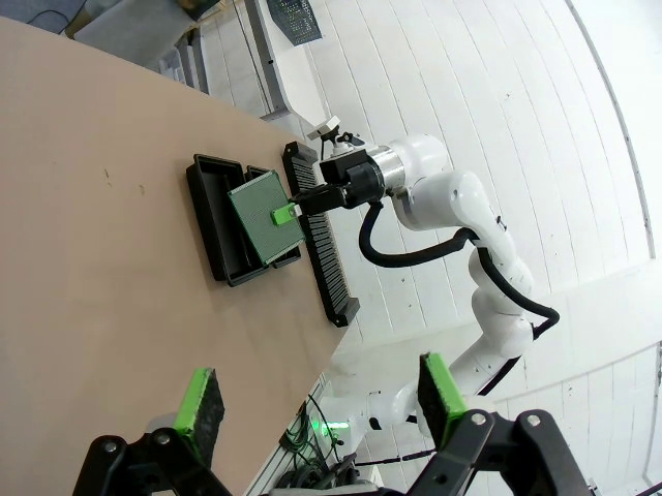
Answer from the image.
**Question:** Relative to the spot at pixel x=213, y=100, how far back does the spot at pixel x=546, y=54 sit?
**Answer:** 107.6cm

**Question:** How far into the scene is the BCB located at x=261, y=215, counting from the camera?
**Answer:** 52.7cm

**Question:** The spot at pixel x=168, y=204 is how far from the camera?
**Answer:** 44.1cm

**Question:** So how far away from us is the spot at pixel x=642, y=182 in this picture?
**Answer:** 160.5cm

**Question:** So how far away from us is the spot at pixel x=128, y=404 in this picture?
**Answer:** 29.7cm

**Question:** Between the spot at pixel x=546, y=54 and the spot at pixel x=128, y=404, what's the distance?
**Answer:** 239.1cm

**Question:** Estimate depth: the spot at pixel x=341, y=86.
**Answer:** 206.1cm

